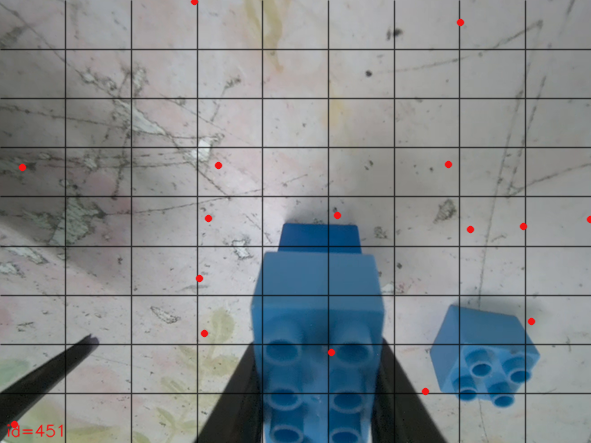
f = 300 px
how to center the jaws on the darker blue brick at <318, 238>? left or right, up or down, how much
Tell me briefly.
Roughly 0.1 inches right and 0.7 inches up.
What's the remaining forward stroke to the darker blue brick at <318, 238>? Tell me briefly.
Estimated 1.4 inches.
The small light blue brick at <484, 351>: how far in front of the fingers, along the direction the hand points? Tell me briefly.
Estimated 0.9 inches.
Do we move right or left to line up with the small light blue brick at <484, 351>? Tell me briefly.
Right, I think.
